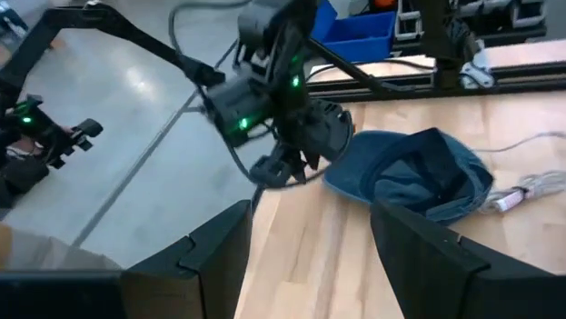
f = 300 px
The range offset of the spot at pixel (416, 39) beyond the spot at pixel (156, 251) is 0.502 metres.
The additional distance from the camera to the spot at pixel (479, 83), beyond the hat at (418, 172), is 0.113 metres.
The extra depth of the spot at pixel (544, 59) over the spot at pixel (434, 282) is 0.566 metres.
For the spot at pixel (10, 184) versus the spot at pixel (272, 169), closer to the camera is the spot at pixel (272, 169).
The hat at (418, 172) and the spot at pixel (479, 83) are 0.286 metres apart.
